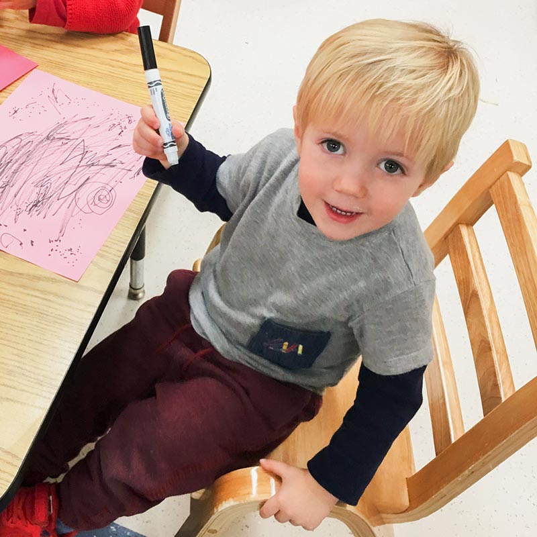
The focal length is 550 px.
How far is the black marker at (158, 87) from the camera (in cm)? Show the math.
Edges: (141, 26), (173, 165)
Physical size across the view ≈ 15.4 cm
Apparent size = √((173 − 141)² + (165 − 26)²) = 143 px
Distance from the camera = focal length × physical size ÷ apparent size = 550 × 15.4 ÷ 143 = 59.2 cm
